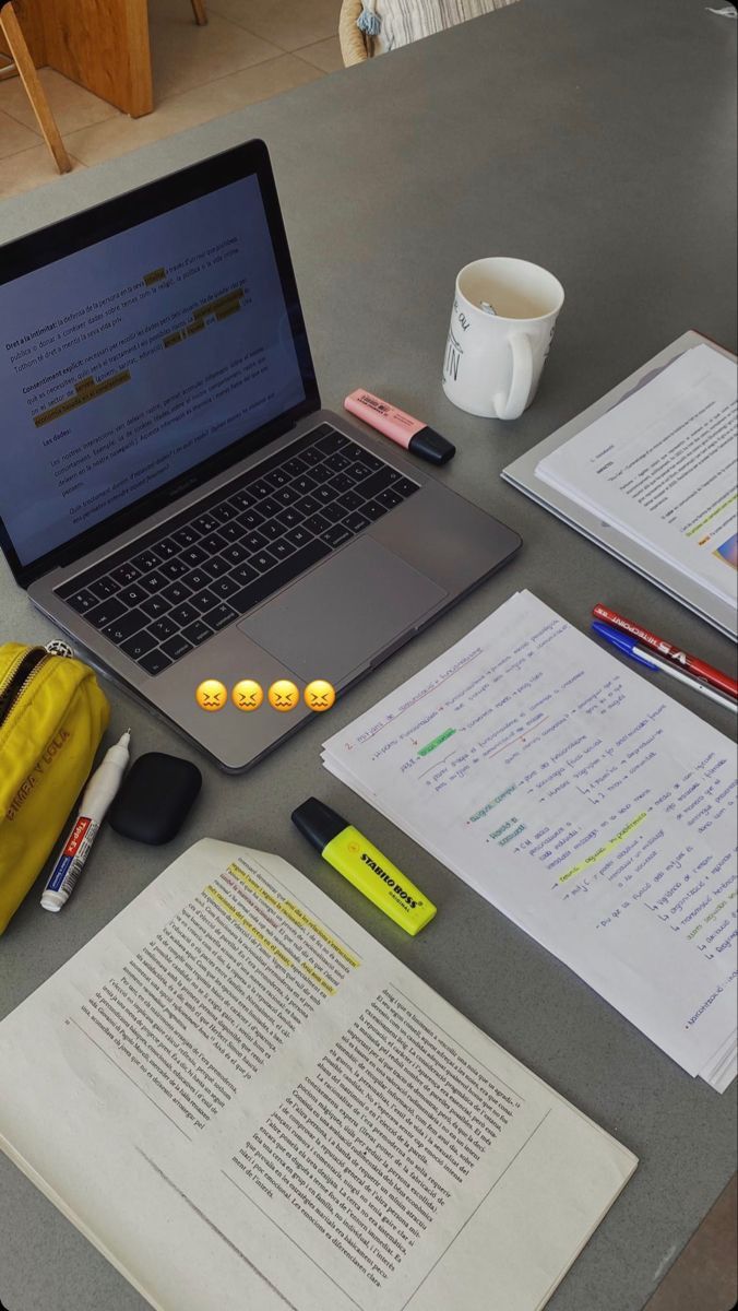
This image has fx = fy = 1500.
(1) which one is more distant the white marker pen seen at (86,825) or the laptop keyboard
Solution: The laptop keyboard.
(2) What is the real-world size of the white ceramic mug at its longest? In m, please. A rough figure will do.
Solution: 0.12 m.
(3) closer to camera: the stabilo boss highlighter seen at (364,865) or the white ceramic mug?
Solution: The stabilo boss highlighter.
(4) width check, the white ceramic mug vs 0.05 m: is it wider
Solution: Yes.
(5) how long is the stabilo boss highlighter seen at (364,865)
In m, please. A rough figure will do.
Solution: 0.10 m.
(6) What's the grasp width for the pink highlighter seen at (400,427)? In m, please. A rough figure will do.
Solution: 0.02 m.
